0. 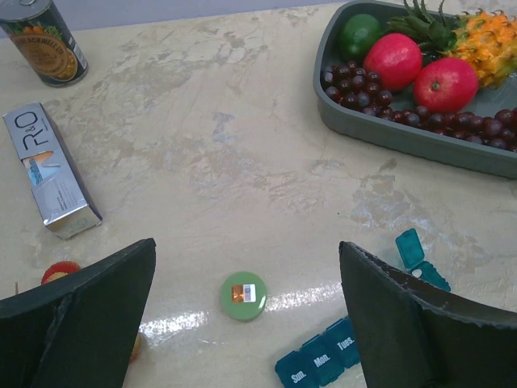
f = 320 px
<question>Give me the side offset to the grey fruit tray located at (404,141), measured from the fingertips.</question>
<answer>19.1 cm right.</answer>
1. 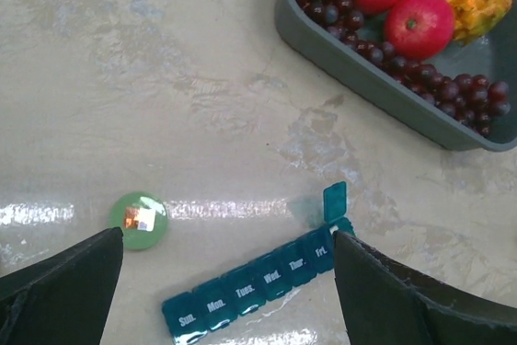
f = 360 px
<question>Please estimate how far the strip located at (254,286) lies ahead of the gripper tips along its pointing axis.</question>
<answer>5.9 cm.</answer>
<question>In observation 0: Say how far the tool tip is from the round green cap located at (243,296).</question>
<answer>19.4 cm.</answer>
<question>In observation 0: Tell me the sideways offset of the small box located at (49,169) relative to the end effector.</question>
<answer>24.1 cm left.</answer>
